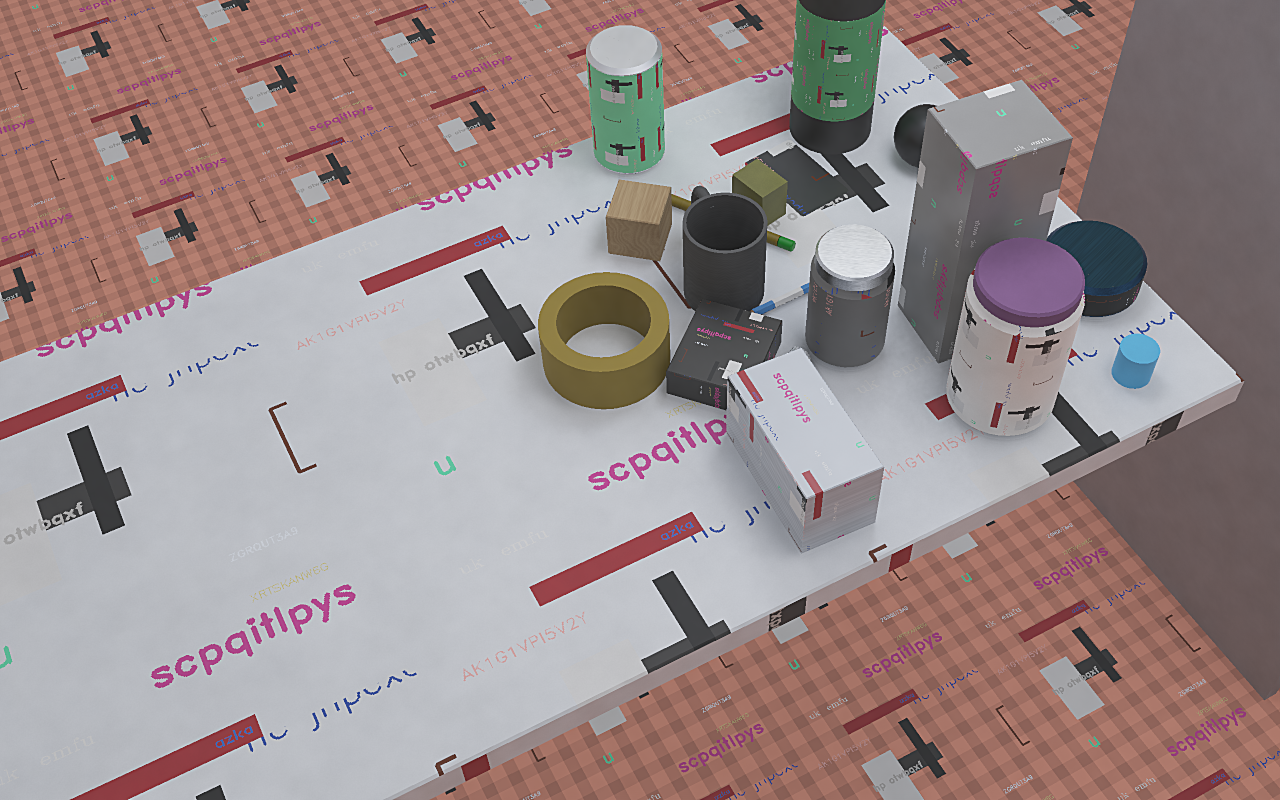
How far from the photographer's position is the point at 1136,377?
1.169 metres

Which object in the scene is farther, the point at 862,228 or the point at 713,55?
the point at 713,55

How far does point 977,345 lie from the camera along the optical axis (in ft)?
3.578

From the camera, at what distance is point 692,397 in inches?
46.63

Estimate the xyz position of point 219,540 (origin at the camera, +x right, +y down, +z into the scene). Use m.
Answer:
(-0.319, 0.107, 1.123)

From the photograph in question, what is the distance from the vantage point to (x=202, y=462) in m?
1.168

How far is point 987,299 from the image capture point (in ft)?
3.467

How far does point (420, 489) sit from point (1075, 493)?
1.322 metres

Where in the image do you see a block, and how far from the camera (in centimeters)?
(762,188), 127.8 centimeters

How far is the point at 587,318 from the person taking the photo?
1.231m

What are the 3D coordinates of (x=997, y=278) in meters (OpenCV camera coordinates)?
(0.257, -0.087, 1.065)

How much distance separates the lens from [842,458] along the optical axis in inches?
41.70

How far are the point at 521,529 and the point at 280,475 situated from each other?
0.200 m

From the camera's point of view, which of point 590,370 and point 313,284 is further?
point 313,284

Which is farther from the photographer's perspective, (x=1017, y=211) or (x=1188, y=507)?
(x=1188, y=507)

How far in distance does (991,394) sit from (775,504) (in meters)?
0.183

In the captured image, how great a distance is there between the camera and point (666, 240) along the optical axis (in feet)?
4.251

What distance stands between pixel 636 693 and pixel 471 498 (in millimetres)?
202
